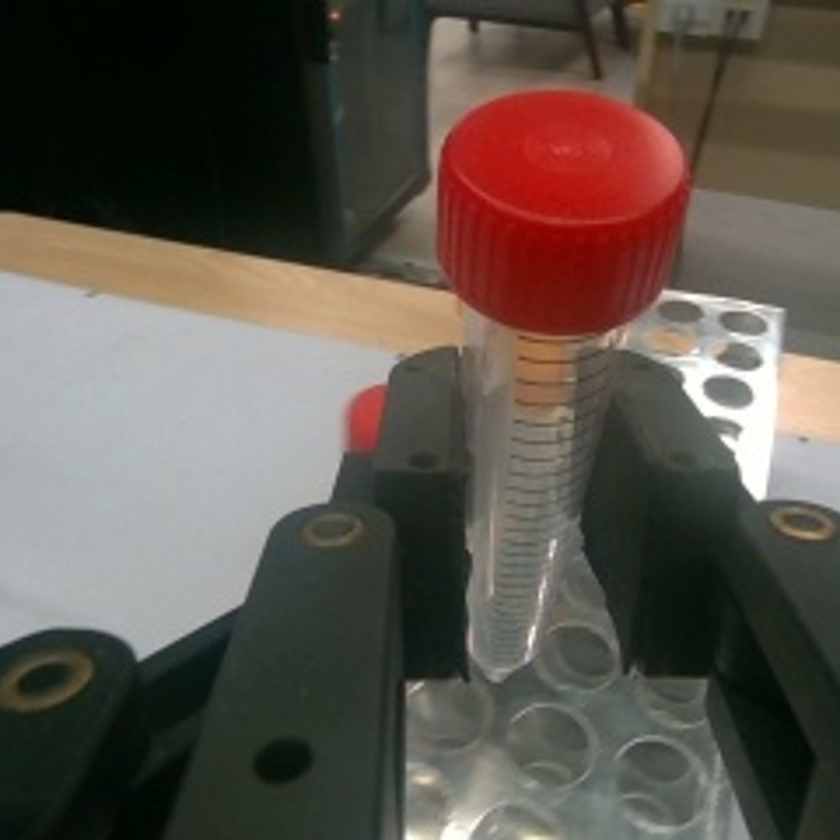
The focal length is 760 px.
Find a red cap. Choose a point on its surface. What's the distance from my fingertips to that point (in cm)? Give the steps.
Where the fingertips would meet: pixel (528, 464), depth ≈ 11.2 cm
Red cap: pixel (565, 183), depth ≈ 5.4 cm
Forward = object depth - fingertip depth = 5.4 - 11.2 = -5.8 cm
Right of the fingertips ≈ -0.2 cm
Down from the fingertips ≈ -2.3 cm
Total distance = √(forward² + right² + down²) = √((-5.8)² + (-0.2)² + (-2.3)²) = 6.2 cm
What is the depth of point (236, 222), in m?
1.507
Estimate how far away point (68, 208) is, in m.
1.392
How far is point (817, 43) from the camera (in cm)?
123.1
